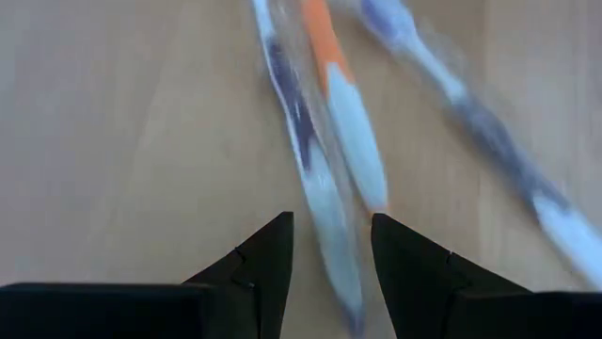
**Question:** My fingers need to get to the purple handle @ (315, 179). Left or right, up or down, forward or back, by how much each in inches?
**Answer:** Roughly 0.2 inches left, 0.4 inches up and 0.7 inches forward.

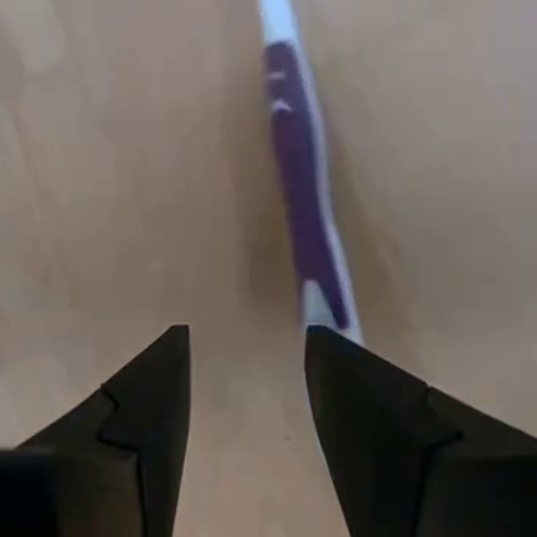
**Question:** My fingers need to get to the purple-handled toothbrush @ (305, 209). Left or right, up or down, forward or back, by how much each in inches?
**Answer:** Roughly 0.4 inches right, 1.1 inches up and 0.4 inches forward.

